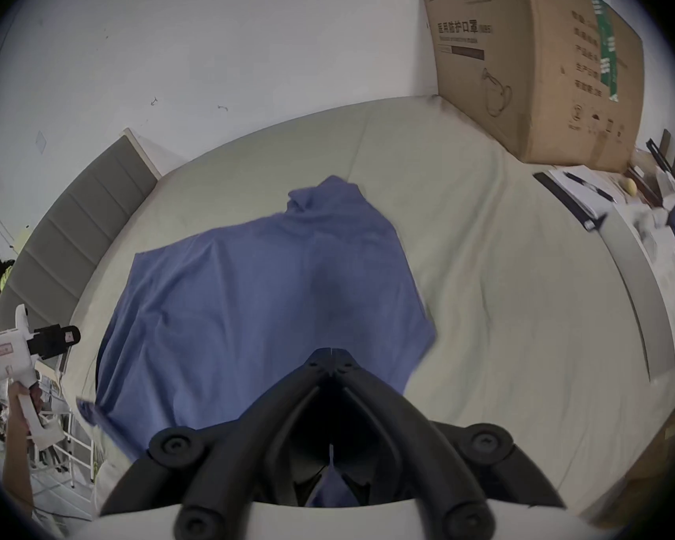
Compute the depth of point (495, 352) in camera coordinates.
That's 187 mm.
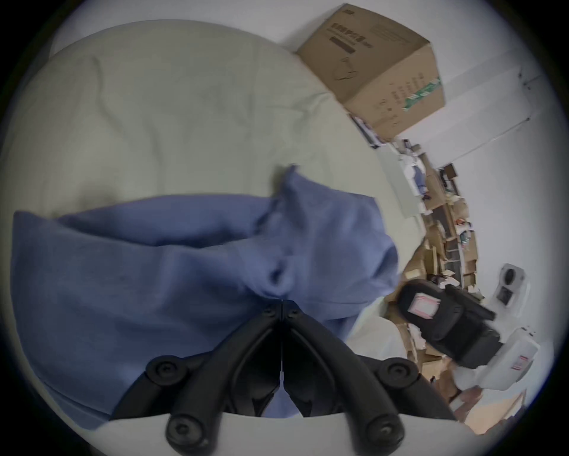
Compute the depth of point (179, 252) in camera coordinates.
That's 92 mm.
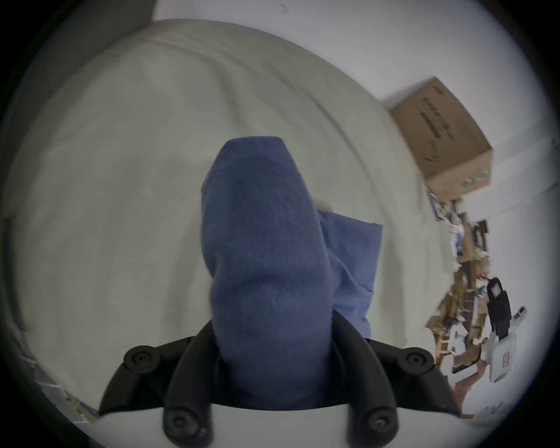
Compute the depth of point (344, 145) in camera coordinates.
That's 283 mm.
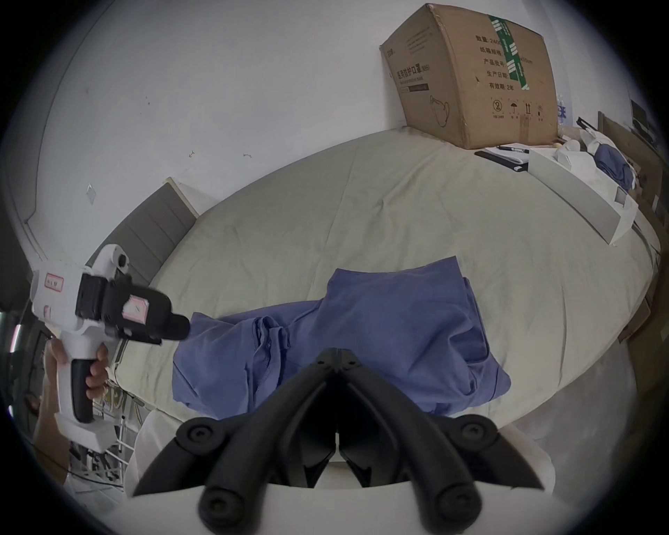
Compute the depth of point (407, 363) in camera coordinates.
That's 141 mm.
